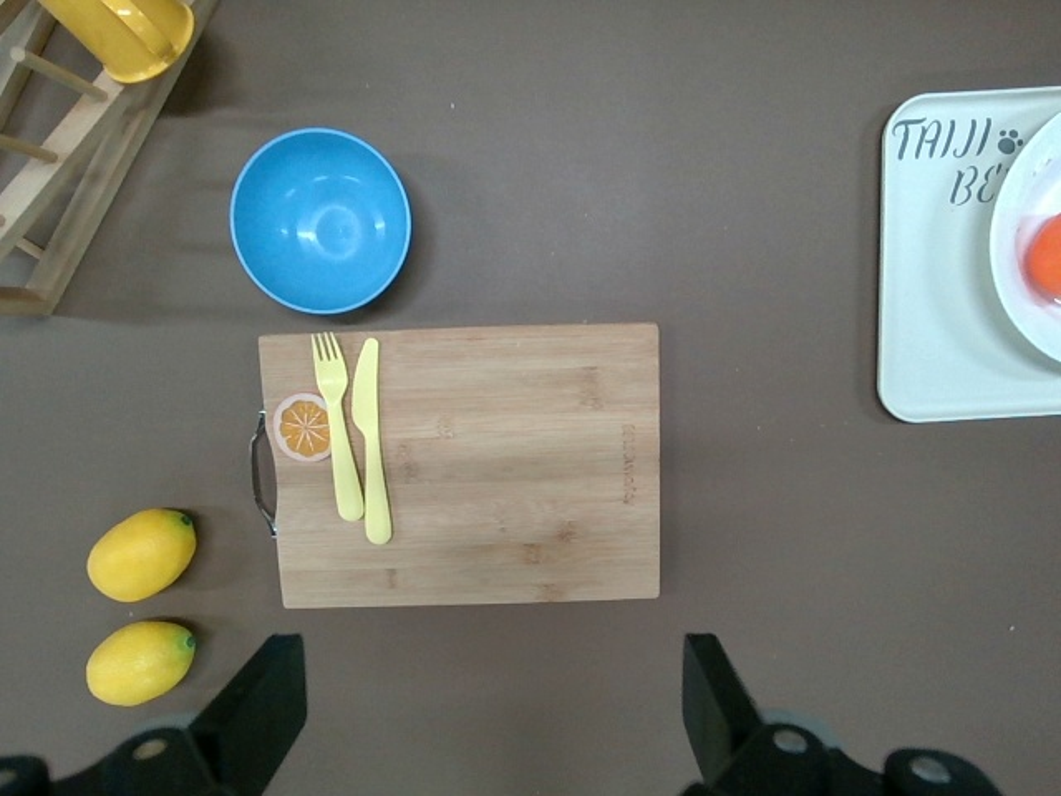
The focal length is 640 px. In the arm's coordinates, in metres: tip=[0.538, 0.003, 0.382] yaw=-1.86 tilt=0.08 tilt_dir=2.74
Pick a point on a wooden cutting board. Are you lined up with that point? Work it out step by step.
Wooden cutting board: pixel (498, 473)
Going straight down, the gripper lands at: (527, 404)
Error right in the picture ≈ -0.026 m
Error up in the picture ≈ -0.058 m
Picture right, in the arm's axes = (cos(yaw), sin(yaw)) = (cos(-1.86), sin(-1.86)) = (-0.285, -0.958)
Picture up, in the arm's axes = (-sin(yaw), cos(yaw)) = (0.958, -0.285)
Move = error right · picture right + error up · picture up = -0.026 · (-0.285, -0.958) + (-0.058) · (0.958, -0.285) = (-0.048, 0.041) m
New position = tip + move = (0.538, 0.003) + (-0.048, 0.041) = (0.490, 0.044) m
Length of the move = √((-0.048)² + 0.041²) = 0.063 m
Lined up (within 0.02 m)? 0.063 ≥ 0.02, so no
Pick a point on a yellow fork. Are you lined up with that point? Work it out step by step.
Yellow fork: pixel (342, 436)
Going straight down, the gripper lands at: (527, 404)
Error right in the picture ≈ -0.154 m
Error up in the picture ≈ -0.023 m
Picture right, in the arm's axes = (cos(yaw), sin(yaw)) = (cos(-1.86), sin(-1.86)) = (-0.285, -0.958)
Picture up, in the arm's axes = (-sin(yaw), cos(yaw)) = (0.958, -0.285)
Move = error right · picture right + error up · picture up = -0.154 · (-0.285, -0.958) + (-0.023) · (0.958, -0.285) = (0.022, 0.154) m
New position = tip + move = (0.538, 0.003) + (0.022, 0.154) = (0.560, 0.157) m
Length of the move = √(0.022² + 0.154²) = 0.156 m
Lined up (within 0.02 m)? 0.156 ≥ 0.02, so no
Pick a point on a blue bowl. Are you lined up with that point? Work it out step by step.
Blue bowl: pixel (322, 219)
Going straight down, the gripper lands at: (527, 404)
Error right in the picture ≈ -0.162 m
Error up in the picture ≈ 0.153 m
Picture right, in the arm's axes = (cos(yaw), sin(yaw)) = (cos(-1.86), sin(-1.86)) = (-0.285, -0.958)
Picture up, in the arm's axes = (-sin(yaw), cos(yaw)) = (0.958, -0.285)
Move = error right · picture right + error up · picture up = -0.162 · (-0.285, -0.958) + 0.153 · (0.958, -0.285) = (0.193, 0.112) m
New position = tip + move = (0.538, 0.003) + (0.193, 0.112) = (0.731, 0.115) m
Length of the move = √(0.193² + 0.112²) = 0.223 m
Lined up (within 0.02 m)? 0.223 ≥ 0.02, so no
